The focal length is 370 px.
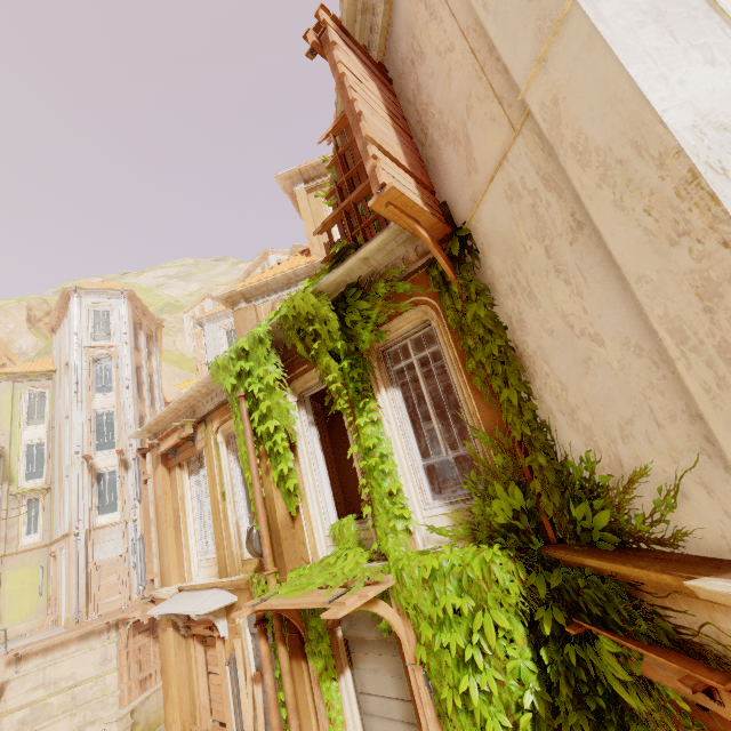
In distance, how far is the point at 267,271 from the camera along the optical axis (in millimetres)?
13141

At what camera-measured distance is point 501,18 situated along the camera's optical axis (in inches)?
128

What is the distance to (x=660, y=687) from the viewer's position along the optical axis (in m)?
2.93

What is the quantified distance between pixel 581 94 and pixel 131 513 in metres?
27.3

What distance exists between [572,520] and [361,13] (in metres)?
7.89

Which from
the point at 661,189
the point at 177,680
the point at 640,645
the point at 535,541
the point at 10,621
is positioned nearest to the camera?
the point at 661,189

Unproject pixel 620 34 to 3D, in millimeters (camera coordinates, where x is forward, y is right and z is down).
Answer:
(2402, 1678, -2173)

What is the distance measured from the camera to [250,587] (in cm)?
746

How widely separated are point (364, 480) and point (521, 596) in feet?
8.36

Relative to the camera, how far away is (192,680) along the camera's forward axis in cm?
894

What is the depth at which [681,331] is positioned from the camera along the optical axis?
7.61 feet

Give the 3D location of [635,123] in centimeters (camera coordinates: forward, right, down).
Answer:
(234, 173, -155)

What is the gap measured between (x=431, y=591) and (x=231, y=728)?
6.92m

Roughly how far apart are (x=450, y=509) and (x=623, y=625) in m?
2.15

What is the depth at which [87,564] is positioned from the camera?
20.3 m

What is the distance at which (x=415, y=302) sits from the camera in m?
5.56

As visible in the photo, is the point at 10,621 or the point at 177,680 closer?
the point at 177,680

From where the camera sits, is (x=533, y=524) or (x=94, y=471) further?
(x=94, y=471)

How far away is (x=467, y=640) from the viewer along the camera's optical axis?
14.3 ft

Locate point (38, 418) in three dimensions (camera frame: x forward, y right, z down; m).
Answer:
(26.55, -23.77, 3.86)

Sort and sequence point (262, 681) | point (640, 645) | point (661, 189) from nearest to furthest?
point (661, 189), point (640, 645), point (262, 681)

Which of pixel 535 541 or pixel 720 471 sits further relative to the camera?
pixel 535 541

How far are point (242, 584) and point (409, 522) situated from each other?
4.70 m
